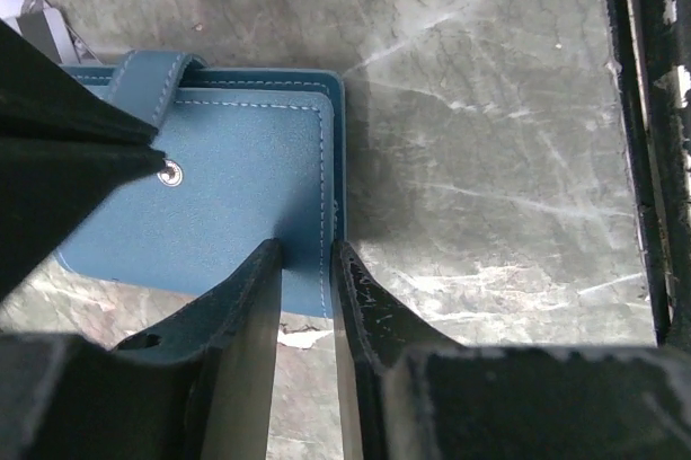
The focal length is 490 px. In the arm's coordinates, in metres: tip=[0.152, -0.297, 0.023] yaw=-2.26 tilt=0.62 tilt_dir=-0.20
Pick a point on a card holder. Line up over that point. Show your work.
Card holder: pixel (247, 188)
Going straight down, the gripper lands at: (308, 249)
Error right in the picture ~ -0.017 m
Error up in the picture ~ 0.019 m
Picture right, in the arm's axes = (cos(yaw), sin(yaw)) = (cos(-2.26), sin(-2.26)) = (-0.636, -0.772)
Picture up, in the arm's axes = (-sin(yaw), cos(yaw)) = (0.772, -0.636)
Move = error right * picture right + error up * picture up = -0.017 * (-0.636, -0.772) + 0.019 * (0.772, -0.636) = (0.025, 0.001) m
New position = tip + move = (0.152, -0.297) + (0.025, 0.001) = (0.177, -0.296) m
Distance to move = sqrt(0.025**2 + 0.001**2) = 0.025 m
Lined up already (within 0.02 m)? 0.025 >= 0.02, so no
